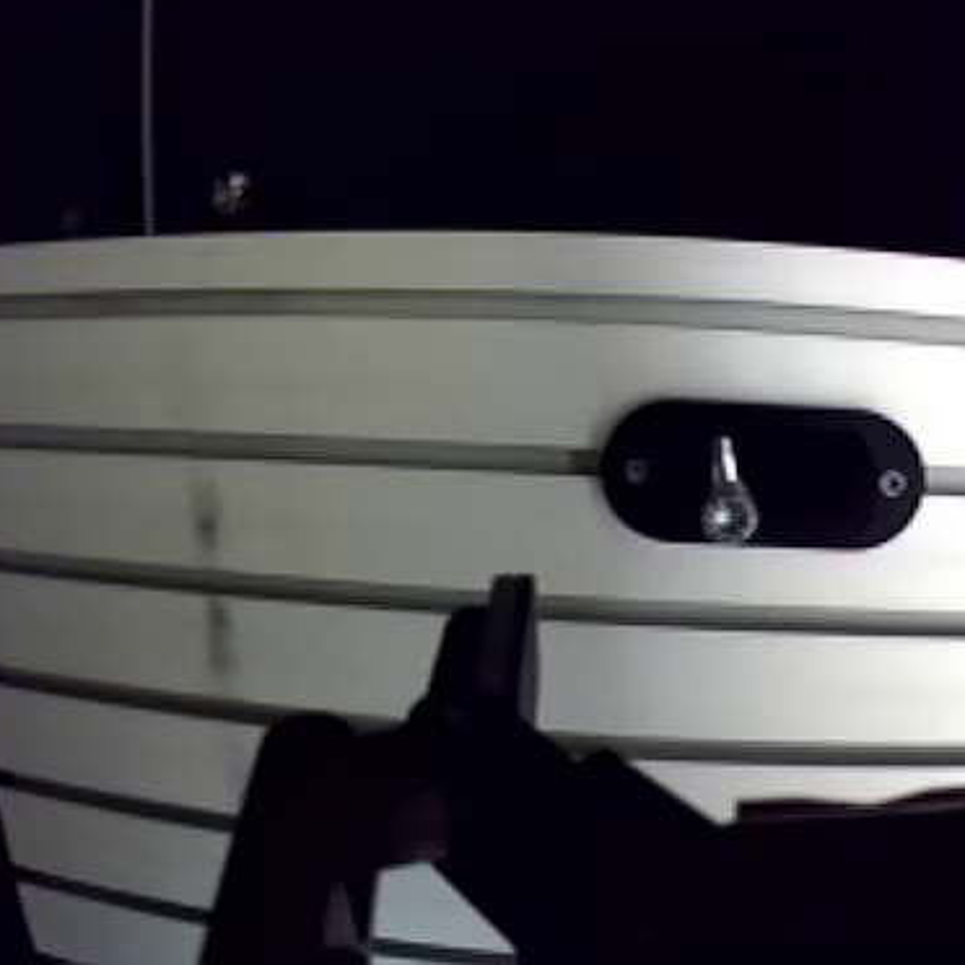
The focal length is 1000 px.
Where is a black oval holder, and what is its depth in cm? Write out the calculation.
Pixel: (828, 457)
Endpoints: (600, 467), (921, 483)
Size in the image = √((921 - 600)² + (483 - 467)²) = 321 px
Actual size ≈ 10.3 cm
Depth = focal length × actual size / size in the image = 1000 × 10.3 / 321 = 32.1 cm
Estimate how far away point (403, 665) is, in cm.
34.0
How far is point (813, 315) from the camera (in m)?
0.318
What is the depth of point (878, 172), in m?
0.306
